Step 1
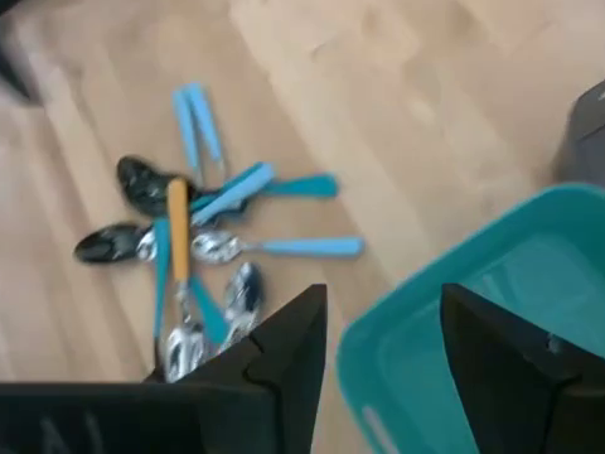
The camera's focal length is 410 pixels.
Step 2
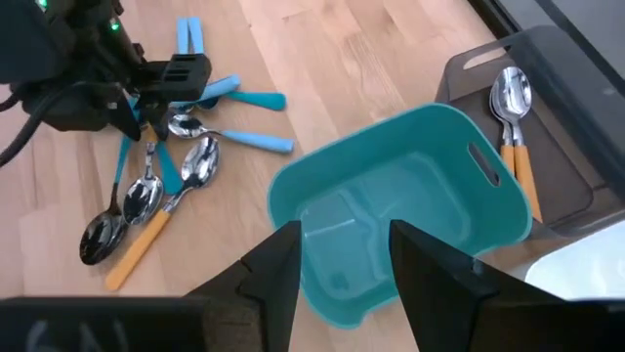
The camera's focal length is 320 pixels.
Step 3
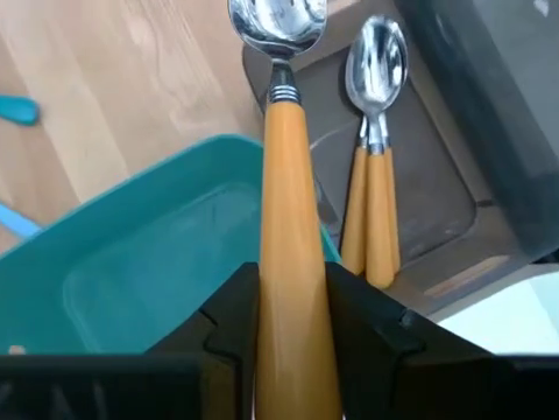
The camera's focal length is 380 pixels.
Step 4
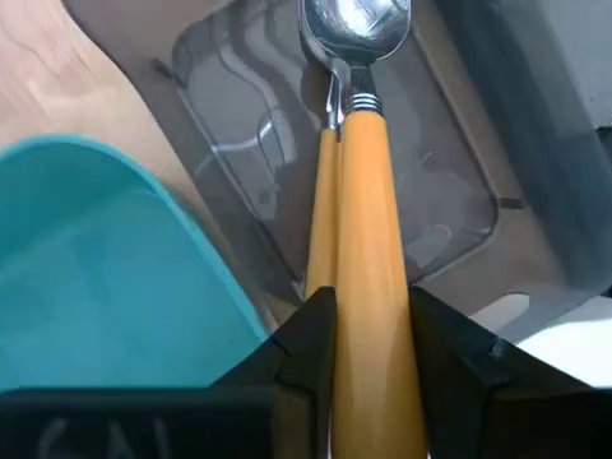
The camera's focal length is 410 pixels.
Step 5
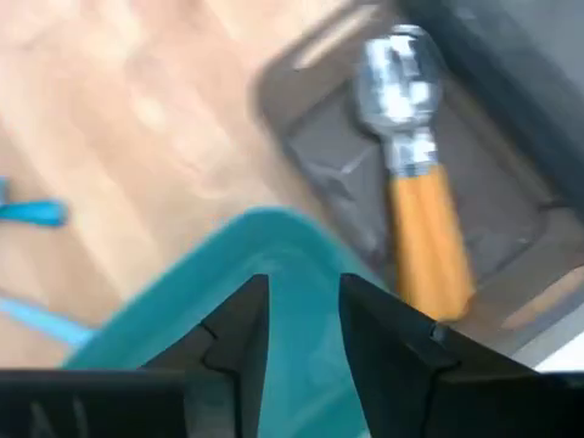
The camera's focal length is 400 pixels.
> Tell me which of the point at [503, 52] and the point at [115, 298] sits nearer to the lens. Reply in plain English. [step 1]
Between the point at [503, 52] and the point at [115, 298], the one that comes first in depth is the point at [503, 52].
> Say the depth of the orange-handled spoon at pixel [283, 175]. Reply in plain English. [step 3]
The photo places the orange-handled spoon at pixel [283, 175] at a depth of 10.7cm.
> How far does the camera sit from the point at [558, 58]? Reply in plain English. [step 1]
The photo places the point at [558, 58] at a depth of 32.0cm.
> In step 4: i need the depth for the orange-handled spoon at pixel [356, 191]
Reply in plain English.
Along the camera's viewing axis, the orange-handled spoon at pixel [356, 191] is 10.6cm out.
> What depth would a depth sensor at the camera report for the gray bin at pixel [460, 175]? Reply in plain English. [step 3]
The gray bin at pixel [460, 175] is at a depth of 31.0cm.
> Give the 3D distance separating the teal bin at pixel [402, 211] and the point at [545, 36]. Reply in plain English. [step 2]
The teal bin at pixel [402, 211] and the point at [545, 36] sit about 24.5cm from each other.
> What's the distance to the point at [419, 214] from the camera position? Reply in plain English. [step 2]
The estimated depth of the point at [419, 214] from the camera is 34.2cm.
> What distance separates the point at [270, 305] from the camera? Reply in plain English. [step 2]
The point at [270, 305] is at a depth of 6.3cm.
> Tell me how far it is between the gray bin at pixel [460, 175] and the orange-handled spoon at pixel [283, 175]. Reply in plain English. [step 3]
The segment joining the gray bin at pixel [460, 175] and the orange-handled spoon at pixel [283, 175] has a length of 24.8cm.
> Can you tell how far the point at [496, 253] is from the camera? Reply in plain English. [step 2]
The point at [496, 253] sits 32.7cm from the camera.
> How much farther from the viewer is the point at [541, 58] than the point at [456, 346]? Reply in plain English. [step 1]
Taking the point at [456, 346] as the reference, the point at [541, 58] is farther away by 23.4cm.
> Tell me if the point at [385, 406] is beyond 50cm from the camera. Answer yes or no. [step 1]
No
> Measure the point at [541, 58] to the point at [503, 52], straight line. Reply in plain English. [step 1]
Straight-line distance, the point at [541, 58] to the point at [503, 52]: 3.1cm.
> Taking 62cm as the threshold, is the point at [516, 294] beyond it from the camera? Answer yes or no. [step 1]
No
